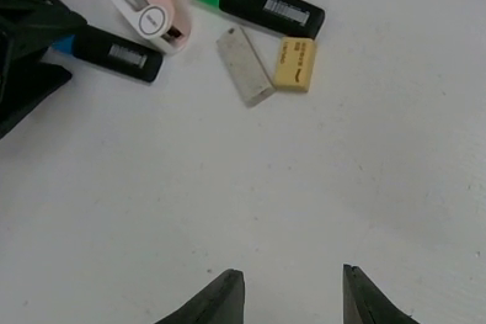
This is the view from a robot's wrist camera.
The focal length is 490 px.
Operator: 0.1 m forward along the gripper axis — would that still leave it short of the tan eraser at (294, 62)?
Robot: yes
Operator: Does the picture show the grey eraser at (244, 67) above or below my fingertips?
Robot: above
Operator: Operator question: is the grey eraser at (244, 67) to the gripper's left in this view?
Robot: yes
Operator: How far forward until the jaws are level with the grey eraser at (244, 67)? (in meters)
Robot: around 0.205 m
